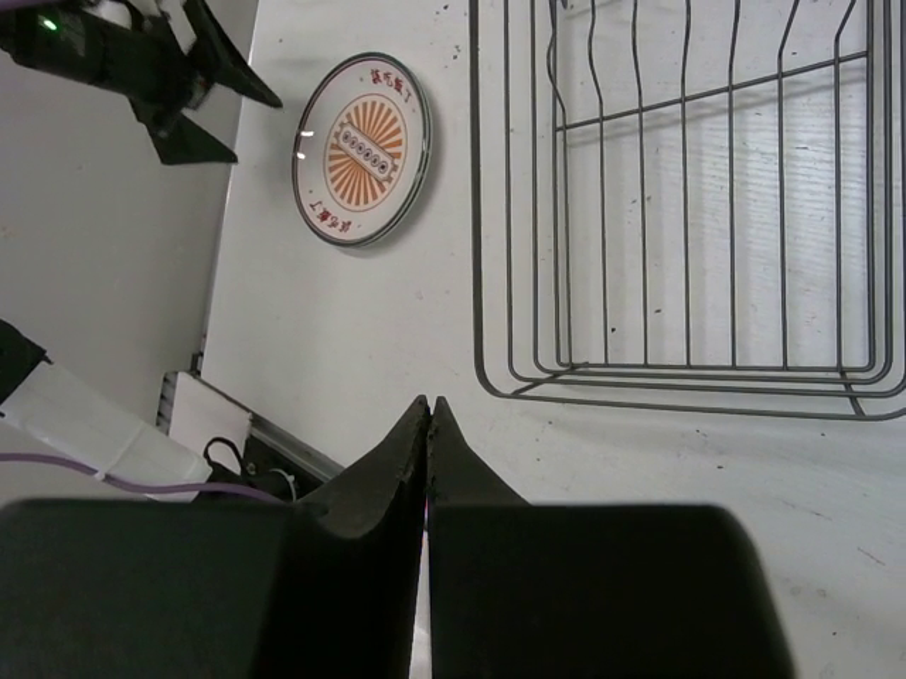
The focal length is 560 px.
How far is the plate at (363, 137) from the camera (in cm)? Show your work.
True size: about 20.2 cm
Edges: (337, 244), (386, 55)
Apparent size = sqrt((386 - 337)^2 + (244 - 55)^2) = 195 px
Depth = focal length * true size / apparent size = 560 * 20.2 / 195 = 58.0 cm
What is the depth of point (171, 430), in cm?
85.7
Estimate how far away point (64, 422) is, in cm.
46.0
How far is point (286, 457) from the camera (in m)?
0.691
